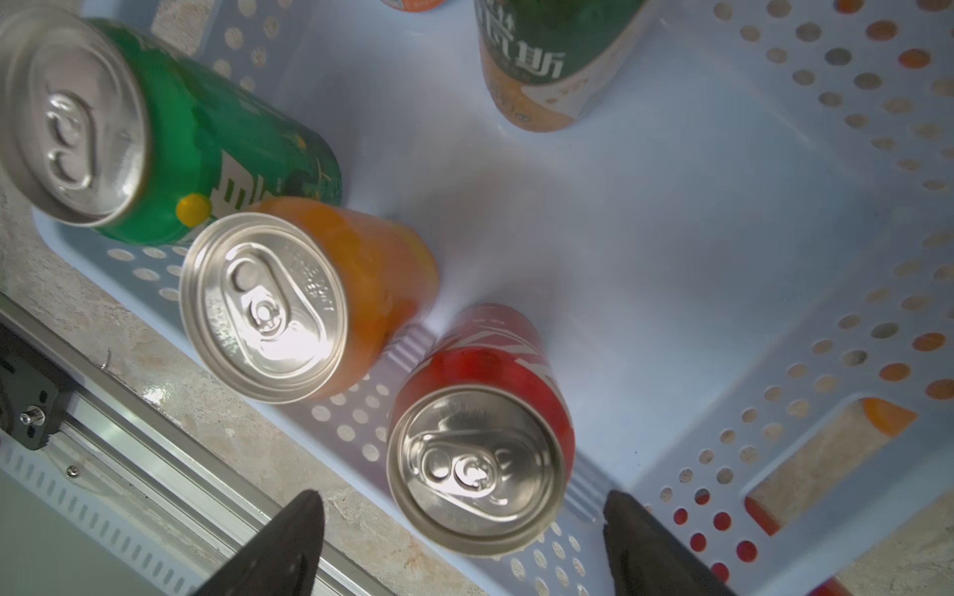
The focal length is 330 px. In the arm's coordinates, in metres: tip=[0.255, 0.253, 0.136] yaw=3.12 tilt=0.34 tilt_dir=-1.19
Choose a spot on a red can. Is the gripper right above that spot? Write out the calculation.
Red can: at (480, 433)
Spot straight below the gripper: (469, 484)
Gap right in the picture ≈ 0.003 m
Gap up in the picture ≈ 0.016 m
Picture right, in the arm's axes = (cos(yaw), sin(yaw)) = (cos(3.12), sin(3.12)) = (-1.000, 0.022)
Picture up, in the arm's axes = (-sin(yaw), cos(yaw)) = (-0.022, -1.000)
Move = gap right × picture right + gap up × picture up = 0.003 × (-1.000, 0.022) + 0.016 × (-0.022, -1.000) = (-0.003, -0.016) m
Goal = tip + move = (0.255, 0.253) + (-0.003, -0.016) = (0.252, 0.237) m
Length of the move = √((-0.003)² + (-0.016)²) = 0.016 m
Lined up (within 0.02 m)? 0.016 < 0.02, so yes
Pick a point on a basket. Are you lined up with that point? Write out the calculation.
Basket: at (851, 154)
Spot straight below the gripper: (469, 484)
Gap right in the picture ≈ 0.168 m
Gap up in the picture ≈ 0.111 m
Picture right, in the arm's axes = (cos(yaw), sin(yaw)) = (cos(3.12), sin(3.12)) = (-1.000, 0.022)
Picture up, in the arm's axes = (-sin(yaw), cos(yaw)) = (-0.022, -1.000)
Move = gap right × picture right + gap up × picture up = 0.168 × (-1.000, 0.022) + 0.111 × (-0.022, -1.000) = (-0.170, -0.107) m
Goal = tip + move = (0.255, 0.253) + (-0.170, -0.107) = (0.085, 0.146) m
Length of the move = √((-0.170)² + (-0.107)²) = 0.201 m
Lined up (within 0.02 m)? 0.201 ≥ 0.02, so no
